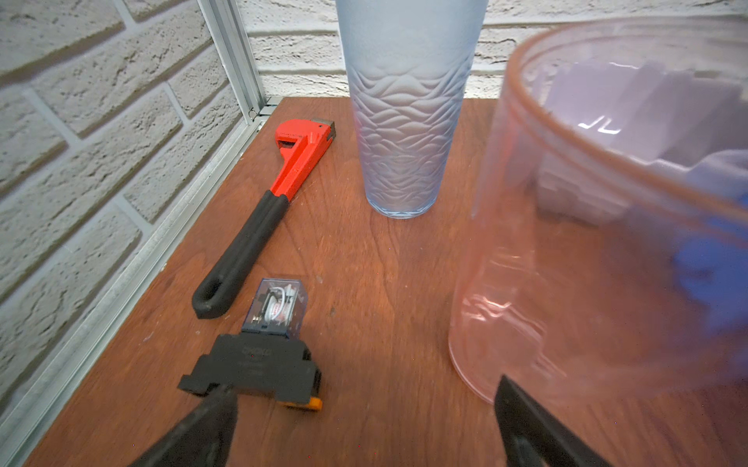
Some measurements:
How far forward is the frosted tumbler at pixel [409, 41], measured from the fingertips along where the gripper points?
9.1 cm.
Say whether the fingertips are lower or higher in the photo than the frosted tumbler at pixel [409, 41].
Lower.
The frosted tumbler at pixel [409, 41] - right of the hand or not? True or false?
true
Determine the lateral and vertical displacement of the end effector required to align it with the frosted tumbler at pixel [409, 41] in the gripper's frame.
Right by 2.2 cm; up by 11.2 cm.
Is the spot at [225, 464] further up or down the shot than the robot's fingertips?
Down.
